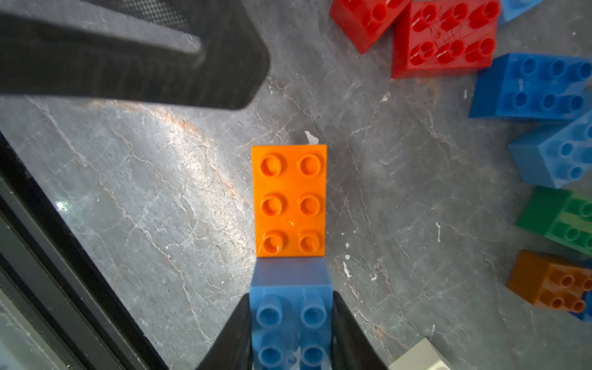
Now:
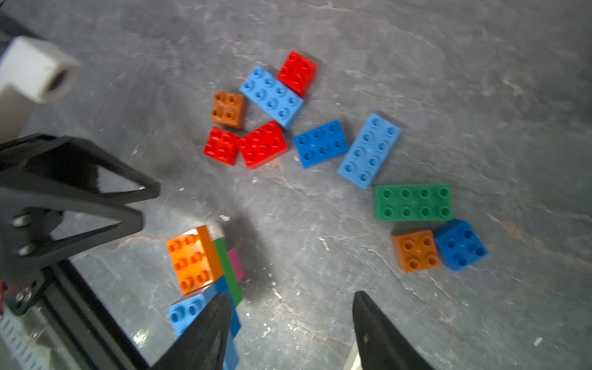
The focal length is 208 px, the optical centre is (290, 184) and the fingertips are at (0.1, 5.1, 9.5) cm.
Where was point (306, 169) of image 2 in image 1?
[470, 118]
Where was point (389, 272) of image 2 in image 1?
[493, 289]
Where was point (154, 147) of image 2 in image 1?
out of view
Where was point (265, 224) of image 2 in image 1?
[371, 175]
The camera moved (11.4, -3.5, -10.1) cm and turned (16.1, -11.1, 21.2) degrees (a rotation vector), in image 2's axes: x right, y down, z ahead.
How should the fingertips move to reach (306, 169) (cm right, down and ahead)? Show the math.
Same point in image 1: (470, 118)
Lens distortion: small
Without the rotation = (470, 118) rotated by (-16.1, 11.1, -21.2) degrees = (498, 98)
Disparity in x = 498 - 306 = 192 px
Pixels from centre = 498 - 290 = 208 px
Depth = (focal length · move right - pixels from centre · move ahead) / disparity = (208 · 11.4 - 208 · (-10.1)) / 192 = (2371.2 - (-2100.8)) / 192 = 4472 / 192 = 23.3 cm
Right of the camera = (x - centre x) · depth / focal length = (306 - 290) · 23.3 / 208 = 1.8 cm
Down from the camera = (y - centre y) · depth / focal length = (169 - 184) · 23.3 / 208 = -1.7 cm
From the fingertips = (right, down, depth) - fingertips = (1.8, -1.7, 23.3) - (0.1, 5.1, 9.5) = (1.7, -6.8, 13.8) cm
Would the fingertips close on that exact spot? no
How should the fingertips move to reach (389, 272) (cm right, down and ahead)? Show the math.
Same point in image 1: (493, 289)
Lens distortion: small
Without the rotation = (493, 289) rotated by (-16.1, 11.1, -21.2) degrees = (699, 283)
Disparity in x = 699 - 389 = 310 px
Pixels from centre = 699 - 290 = 409 px
Depth = (focal length · move right - pixels from centre · move ahead) / disparity = (208 · 11.4 - 409 · (-10.1)) / 310 = (2371.2 - (-4130.9)) / 310 = 6502.1 / 310 = 21.0 cm
Right of the camera ≈ 10.1 cm
Down from the camera ≈ 8.3 cm
From the fingertips = (right, down, depth) - fingertips = (10.1, 8.3, 21.0) - (0.1, 5.1, 9.5) = (10.0, 3.2, 11.5) cm
Would the fingertips close on that exact spot? no
